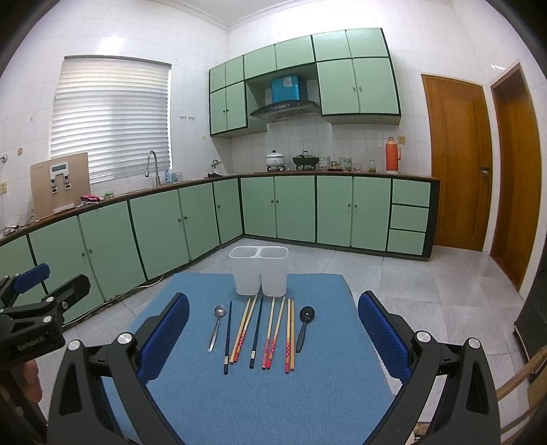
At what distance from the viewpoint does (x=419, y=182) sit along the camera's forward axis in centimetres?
145.7

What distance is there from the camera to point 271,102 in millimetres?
2423

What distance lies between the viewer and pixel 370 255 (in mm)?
1878

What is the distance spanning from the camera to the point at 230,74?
6.866 feet

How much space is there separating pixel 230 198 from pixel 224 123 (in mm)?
1014

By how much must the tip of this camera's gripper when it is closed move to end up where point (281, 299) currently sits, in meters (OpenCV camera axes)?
(0.022, 0.142, 0.415)

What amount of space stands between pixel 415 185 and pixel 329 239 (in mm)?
1010

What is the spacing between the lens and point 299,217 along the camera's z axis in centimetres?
215.6

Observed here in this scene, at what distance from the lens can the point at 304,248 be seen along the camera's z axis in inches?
85.52

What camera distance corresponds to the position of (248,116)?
221.5 cm

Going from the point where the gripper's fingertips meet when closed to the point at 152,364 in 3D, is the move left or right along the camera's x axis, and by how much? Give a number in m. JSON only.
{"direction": "left", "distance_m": 0.053}

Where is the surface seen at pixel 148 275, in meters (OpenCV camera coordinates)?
(-1.020, 0.349, 1.483)

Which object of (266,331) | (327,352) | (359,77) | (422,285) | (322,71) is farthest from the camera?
(322,71)

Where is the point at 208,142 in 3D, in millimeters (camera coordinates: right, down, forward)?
(-872, -1207, 2532)

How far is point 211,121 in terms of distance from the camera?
2.457m

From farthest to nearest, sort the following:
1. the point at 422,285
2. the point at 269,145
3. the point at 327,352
the point at 269,145 > the point at 422,285 > the point at 327,352

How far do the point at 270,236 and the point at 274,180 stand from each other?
0.640m

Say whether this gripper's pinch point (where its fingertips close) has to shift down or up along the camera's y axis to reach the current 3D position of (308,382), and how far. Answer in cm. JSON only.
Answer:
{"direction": "down", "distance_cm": 22.0}

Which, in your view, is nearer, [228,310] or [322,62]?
[228,310]

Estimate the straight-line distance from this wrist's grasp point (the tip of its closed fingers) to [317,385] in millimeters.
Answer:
280

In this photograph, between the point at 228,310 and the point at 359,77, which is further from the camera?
the point at 359,77

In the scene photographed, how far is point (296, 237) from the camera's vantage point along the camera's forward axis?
88.30 inches

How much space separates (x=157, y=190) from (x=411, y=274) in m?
2.194

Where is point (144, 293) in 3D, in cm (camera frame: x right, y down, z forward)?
(-101.8, 48.0, 138.6)

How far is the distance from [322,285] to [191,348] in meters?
0.399

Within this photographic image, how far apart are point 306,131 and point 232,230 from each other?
59.21 inches

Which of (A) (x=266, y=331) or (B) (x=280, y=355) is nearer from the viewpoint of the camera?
(B) (x=280, y=355)
